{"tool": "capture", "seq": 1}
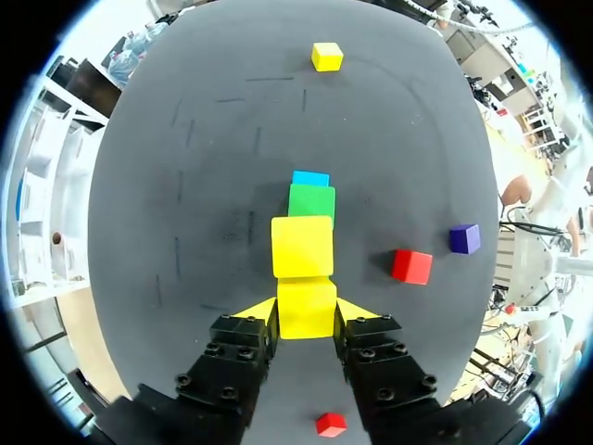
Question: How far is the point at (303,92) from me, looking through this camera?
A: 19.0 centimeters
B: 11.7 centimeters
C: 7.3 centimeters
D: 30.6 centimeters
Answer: A: 19.0 centimeters

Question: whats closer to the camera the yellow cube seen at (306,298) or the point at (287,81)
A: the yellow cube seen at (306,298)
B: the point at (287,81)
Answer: A: the yellow cube seen at (306,298)

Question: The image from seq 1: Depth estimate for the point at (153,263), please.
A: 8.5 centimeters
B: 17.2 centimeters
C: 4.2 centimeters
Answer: B: 17.2 centimeters

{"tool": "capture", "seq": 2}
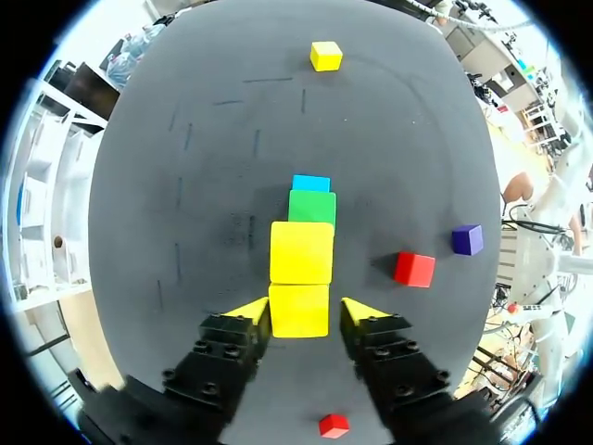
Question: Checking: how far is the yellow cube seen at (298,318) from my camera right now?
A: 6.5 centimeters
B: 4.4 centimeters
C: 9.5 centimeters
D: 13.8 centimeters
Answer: C: 9.5 centimeters

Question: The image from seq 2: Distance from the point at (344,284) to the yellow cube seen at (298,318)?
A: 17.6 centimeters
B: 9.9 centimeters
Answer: B: 9.9 centimeters

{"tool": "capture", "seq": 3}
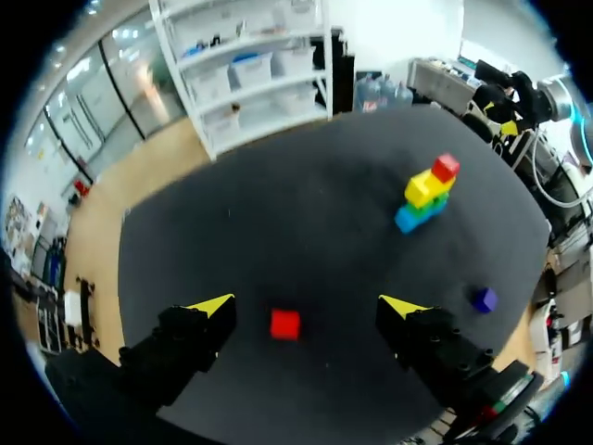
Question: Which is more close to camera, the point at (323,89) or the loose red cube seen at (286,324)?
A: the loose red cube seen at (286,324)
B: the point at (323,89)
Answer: A: the loose red cube seen at (286,324)

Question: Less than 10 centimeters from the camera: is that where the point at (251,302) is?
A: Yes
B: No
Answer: B: No

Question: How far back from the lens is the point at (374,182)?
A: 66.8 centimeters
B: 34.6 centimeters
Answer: B: 34.6 centimeters

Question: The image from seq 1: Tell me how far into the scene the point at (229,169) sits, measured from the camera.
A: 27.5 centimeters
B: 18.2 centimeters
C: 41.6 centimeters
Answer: B: 18.2 centimeters

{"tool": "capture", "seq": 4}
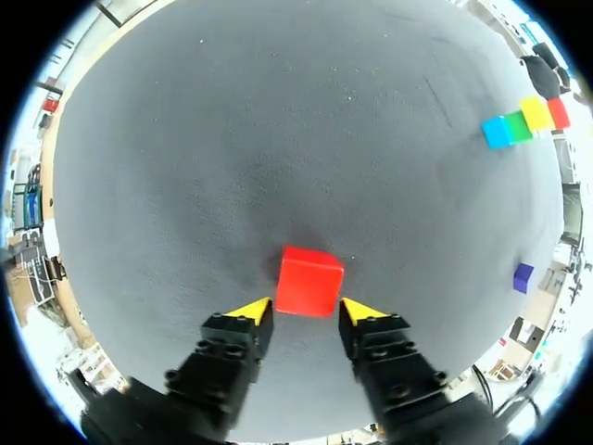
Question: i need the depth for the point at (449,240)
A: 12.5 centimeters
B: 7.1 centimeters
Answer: A: 12.5 centimeters

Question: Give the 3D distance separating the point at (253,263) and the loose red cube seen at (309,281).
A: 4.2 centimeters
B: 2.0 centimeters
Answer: A: 4.2 centimeters

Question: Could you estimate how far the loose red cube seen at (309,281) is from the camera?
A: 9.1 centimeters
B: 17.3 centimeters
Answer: A: 9.1 centimeters

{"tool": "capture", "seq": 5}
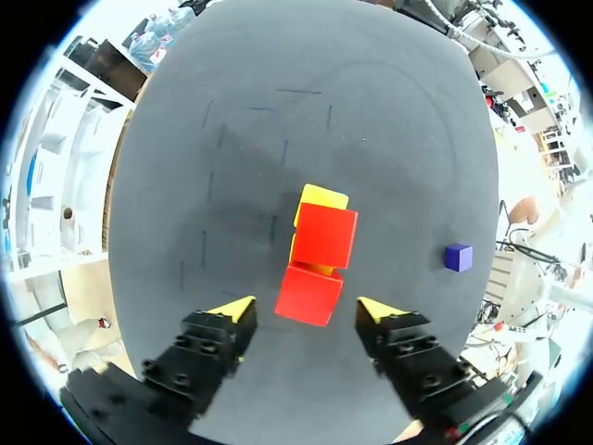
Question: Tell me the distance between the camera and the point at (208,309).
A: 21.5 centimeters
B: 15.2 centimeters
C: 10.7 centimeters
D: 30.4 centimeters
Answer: A: 21.5 centimeters

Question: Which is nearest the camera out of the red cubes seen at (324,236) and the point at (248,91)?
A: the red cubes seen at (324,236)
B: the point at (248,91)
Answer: A: the red cubes seen at (324,236)

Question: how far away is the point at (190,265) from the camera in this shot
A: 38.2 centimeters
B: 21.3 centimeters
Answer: B: 21.3 centimeters

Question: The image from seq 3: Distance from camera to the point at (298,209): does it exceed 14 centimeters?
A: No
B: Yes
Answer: B: Yes

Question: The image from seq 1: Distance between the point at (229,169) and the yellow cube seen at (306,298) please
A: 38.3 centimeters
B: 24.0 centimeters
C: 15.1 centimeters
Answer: C: 15.1 centimeters

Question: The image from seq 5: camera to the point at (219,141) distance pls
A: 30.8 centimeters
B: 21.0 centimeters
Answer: B: 21.0 centimeters

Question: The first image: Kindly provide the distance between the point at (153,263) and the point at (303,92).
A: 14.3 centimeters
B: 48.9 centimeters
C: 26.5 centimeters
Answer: C: 26.5 centimeters

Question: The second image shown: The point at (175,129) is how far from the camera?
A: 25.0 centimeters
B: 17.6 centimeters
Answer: B: 17.6 centimeters

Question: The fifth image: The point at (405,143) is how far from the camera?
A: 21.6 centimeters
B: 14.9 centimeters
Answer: A: 21.6 centimeters

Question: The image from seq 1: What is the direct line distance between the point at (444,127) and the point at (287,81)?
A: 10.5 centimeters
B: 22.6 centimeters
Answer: B: 22.6 centimeters

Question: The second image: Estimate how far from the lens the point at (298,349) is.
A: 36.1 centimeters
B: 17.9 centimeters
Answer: B: 17.9 centimeters

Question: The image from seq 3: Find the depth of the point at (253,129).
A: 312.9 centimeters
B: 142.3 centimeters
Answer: B: 142.3 centimeters

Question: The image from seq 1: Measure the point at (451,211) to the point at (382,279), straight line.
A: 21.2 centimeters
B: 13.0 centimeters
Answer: B: 13.0 centimeters

